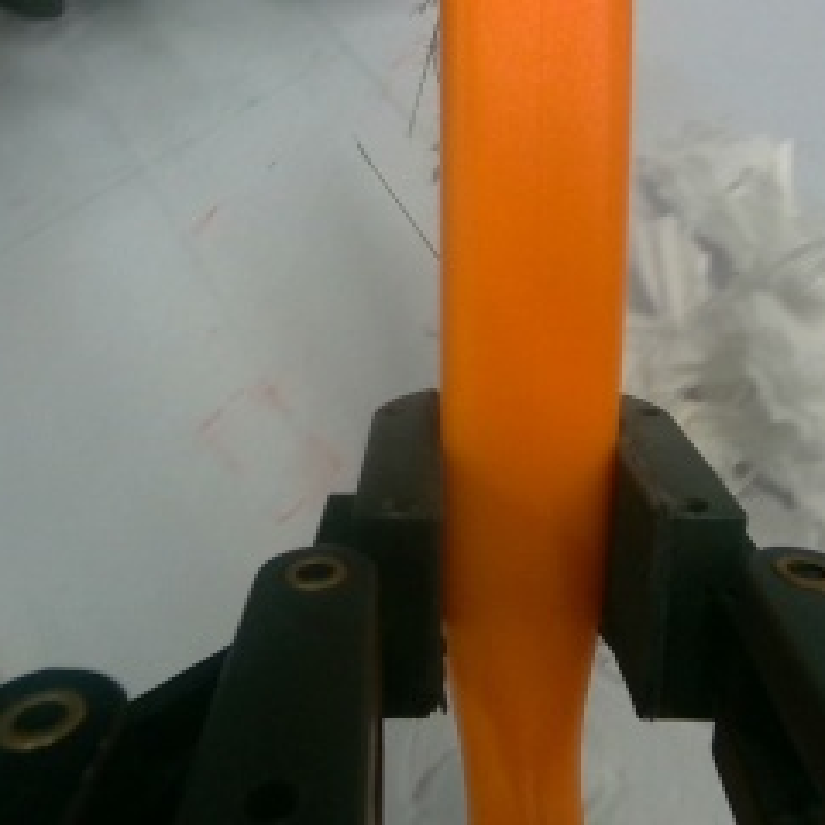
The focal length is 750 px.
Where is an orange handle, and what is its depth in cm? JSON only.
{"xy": [537, 53], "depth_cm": 8.1}
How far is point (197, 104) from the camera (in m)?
0.29
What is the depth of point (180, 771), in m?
0.06
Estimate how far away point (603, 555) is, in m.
0.09
